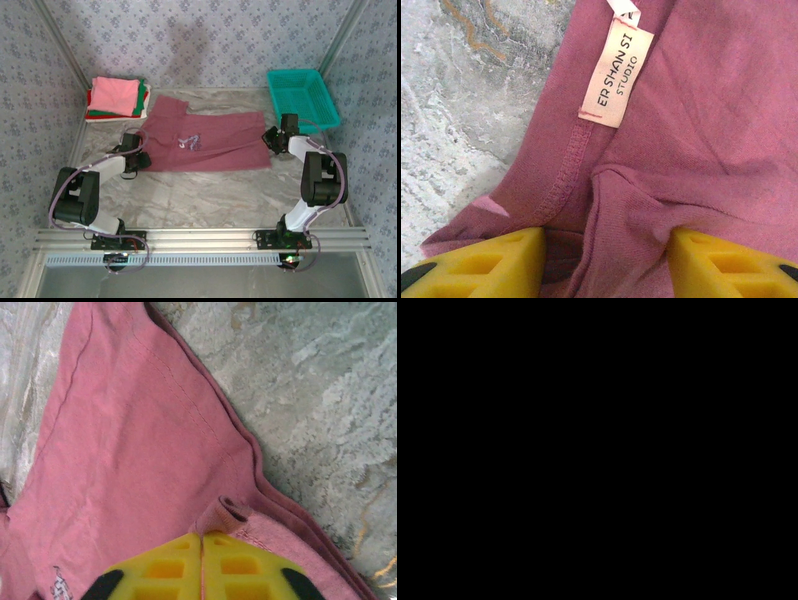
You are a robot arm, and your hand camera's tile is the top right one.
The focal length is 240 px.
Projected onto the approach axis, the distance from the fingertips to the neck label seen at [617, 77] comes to 26 mm.
